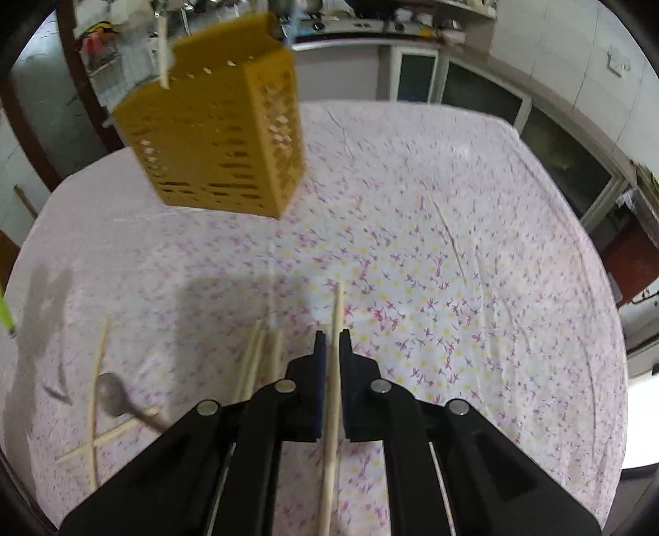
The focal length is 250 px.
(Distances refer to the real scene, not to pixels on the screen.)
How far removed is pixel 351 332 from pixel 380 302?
0.094ft

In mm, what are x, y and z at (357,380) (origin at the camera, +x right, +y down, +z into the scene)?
(10, 40, 86)

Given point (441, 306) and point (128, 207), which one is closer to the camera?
point (441, 306)

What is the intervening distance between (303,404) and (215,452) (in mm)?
34

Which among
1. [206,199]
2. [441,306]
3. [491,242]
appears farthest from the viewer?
[206,199]

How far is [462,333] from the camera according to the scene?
0.154 m

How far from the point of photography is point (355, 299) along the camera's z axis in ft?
0.562

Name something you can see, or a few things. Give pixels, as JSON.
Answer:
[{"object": "metal spoon", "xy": [113, 398]}, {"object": "single wooden chopstick", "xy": [334, 383]}]

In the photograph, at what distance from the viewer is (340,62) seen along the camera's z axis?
825mm

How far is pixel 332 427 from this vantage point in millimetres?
121

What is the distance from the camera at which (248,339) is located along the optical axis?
0.160m

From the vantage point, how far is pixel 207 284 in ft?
0.599

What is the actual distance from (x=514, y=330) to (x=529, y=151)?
0.310 metres

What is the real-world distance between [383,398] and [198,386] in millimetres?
133

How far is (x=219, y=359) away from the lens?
0.503 ft

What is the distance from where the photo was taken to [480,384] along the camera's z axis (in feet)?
0.445

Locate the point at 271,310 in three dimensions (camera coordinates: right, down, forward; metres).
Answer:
(-0.040, 0.027, 0.170)

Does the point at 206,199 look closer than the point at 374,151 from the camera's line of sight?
Yes
